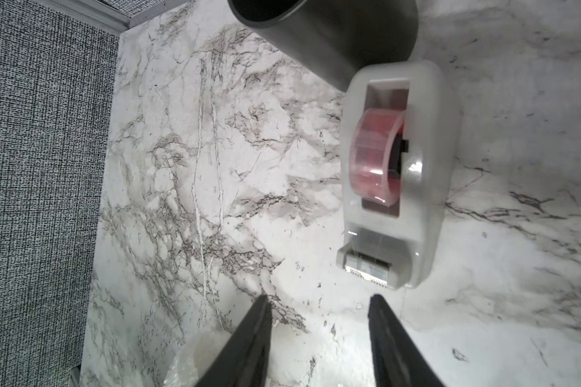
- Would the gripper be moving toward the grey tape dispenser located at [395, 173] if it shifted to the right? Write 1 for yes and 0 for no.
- 1
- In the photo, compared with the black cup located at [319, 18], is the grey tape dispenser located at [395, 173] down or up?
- down
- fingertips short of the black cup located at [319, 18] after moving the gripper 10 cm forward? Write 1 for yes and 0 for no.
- 0
